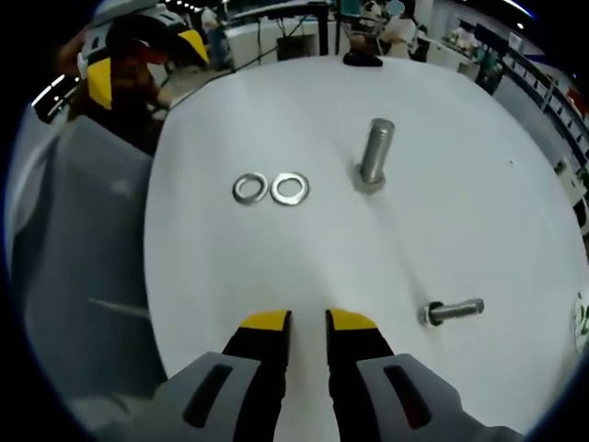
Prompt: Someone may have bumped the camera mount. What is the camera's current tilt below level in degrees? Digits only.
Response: 62

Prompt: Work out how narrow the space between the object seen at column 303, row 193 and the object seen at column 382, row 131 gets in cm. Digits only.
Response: 4.4

